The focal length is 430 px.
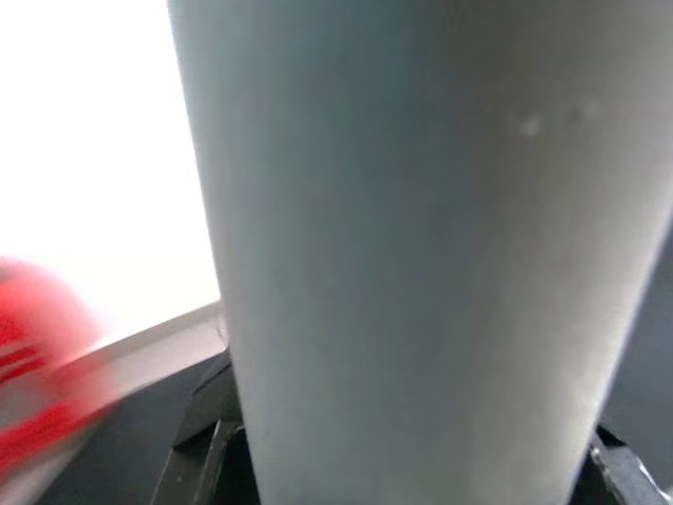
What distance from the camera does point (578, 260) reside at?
1.78 inches

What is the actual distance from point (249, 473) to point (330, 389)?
0.076 feet

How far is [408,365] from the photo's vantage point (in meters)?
0.049

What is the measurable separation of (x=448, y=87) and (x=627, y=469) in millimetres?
61

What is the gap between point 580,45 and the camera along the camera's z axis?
39mm

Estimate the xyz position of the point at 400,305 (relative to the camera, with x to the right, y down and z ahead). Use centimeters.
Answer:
(0.7, 0.6, 4.6)

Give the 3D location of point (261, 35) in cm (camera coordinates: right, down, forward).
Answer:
(-0.7, -2.0, 4.0)

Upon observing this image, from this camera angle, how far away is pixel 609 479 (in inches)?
2.40

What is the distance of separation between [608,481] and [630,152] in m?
0.047

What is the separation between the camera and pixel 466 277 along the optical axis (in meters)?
0.044

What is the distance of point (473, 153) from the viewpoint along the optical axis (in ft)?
0.133

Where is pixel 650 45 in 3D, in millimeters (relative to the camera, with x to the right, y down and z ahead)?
(29, -19, 40)

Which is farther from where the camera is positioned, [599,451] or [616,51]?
[599,451]

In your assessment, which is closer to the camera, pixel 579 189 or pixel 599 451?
pixel 579 189

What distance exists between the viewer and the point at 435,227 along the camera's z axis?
43mm

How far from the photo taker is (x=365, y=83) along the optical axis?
39 millimetres

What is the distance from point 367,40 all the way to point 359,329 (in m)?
0.029

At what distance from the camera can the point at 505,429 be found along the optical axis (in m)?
0.055

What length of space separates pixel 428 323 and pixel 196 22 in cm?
3.9

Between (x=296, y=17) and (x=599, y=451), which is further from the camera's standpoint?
(x=599, y=451)
